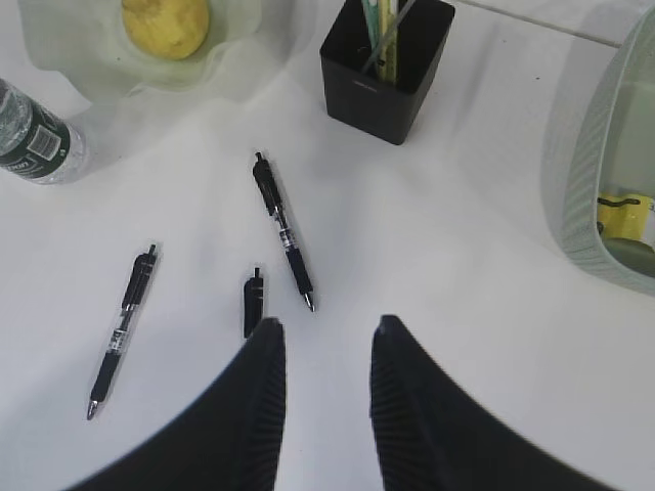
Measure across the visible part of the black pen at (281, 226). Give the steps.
Real size ~ 14.6 cm
Edges: (256, 154), (311, 310)
Size in pixels = sqrt((311 - 256)**2 + (310 - 154)**2) = 165 px
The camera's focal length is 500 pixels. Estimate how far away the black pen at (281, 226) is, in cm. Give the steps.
Depth = focal length * real size / size in pixels = 500 * 14.6 / 165 = 44.2 cm
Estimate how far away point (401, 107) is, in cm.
37.0
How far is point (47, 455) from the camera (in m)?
0.410
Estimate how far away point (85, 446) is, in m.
0.410
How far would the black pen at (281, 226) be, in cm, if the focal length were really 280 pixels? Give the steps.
Depth = focal length * real size / size in pixels = 280 * 14.6 / 165 = 24.8 cm
